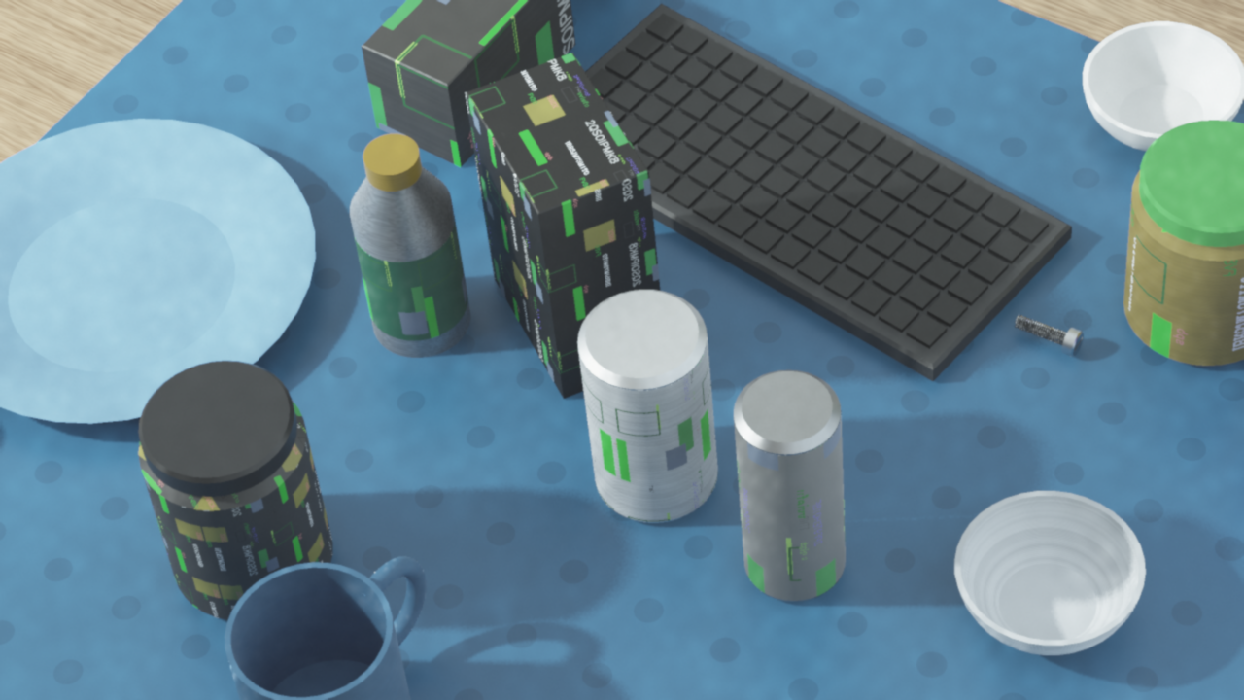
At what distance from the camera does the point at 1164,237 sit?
1.70m

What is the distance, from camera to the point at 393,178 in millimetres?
1712

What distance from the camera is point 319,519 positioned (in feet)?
5.52

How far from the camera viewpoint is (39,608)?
1.72 m

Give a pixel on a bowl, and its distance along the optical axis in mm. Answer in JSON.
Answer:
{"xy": [1160, 81], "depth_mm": 1893}

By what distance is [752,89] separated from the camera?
1900 mm

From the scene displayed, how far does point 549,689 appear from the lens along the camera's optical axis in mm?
1661

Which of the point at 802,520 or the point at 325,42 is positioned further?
the point at 325,42

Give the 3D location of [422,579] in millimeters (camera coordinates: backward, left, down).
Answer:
(-1648, 102, 117)

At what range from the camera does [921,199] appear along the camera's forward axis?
1.83 metres

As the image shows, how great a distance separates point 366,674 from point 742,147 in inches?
17.66

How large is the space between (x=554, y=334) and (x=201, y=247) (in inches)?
9.77

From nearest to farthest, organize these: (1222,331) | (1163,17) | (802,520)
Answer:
(802,520) < (1222,331) < (1163,17)

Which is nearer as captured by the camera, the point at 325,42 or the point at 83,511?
the point at 83,511

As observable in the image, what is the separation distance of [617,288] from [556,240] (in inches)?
2.49

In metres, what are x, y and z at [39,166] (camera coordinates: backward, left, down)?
(-1.899, 0.342, -0.108)

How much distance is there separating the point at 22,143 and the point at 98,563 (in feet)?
3.84

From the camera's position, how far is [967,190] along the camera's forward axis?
183.5cm
